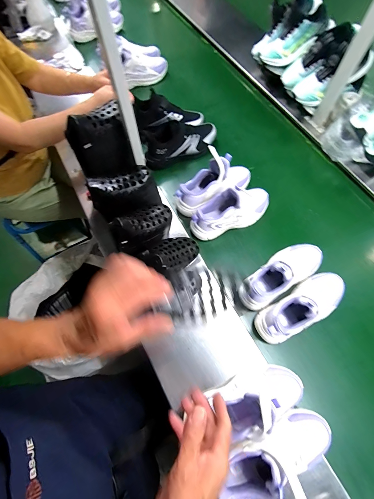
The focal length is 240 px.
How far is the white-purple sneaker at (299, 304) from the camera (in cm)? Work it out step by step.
Edges: (259, 336), (343, 280)
True span across the line of sight ≈ 23.8 cm
Span in the image = √((343 − 259)² + (336 − 280)²) = 101 px
Distance = focal length × true span / span in the image = 240 × 23.8 / 101 = 56.6 cm
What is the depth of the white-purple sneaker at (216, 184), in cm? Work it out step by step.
Edges: (229, 154), (184, 216)
True span across the line of sight ≈ 22.6 cm
Span in the image = √((229 − 184)² + (216 − 154)²) = 77 px
Distance = focal length × true span / span in the image = 240 × 22.6 / 77 = 70.4 cm
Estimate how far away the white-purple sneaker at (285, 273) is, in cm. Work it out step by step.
Edges: (240, 301), (318, 247)
True span across the line of sight ≈ 23.5 cm
Span in the image = √((318 − 240)² + (301 − 247)²) = 95 px
Distance = focal length × true span / span in the image = 240 × 23.5 / 95 = 59.4 cm
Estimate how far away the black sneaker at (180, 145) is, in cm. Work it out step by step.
Edges: (145, 154), (216, 131)
True span across the line of sight ≈ 24.7 cm
Span in the image = √((216 − 145)² + (154 − 131)²) = 75 px
Distance = focal length × true span / span in the image = 240 × 24.7 / 75 = 79.0 cm
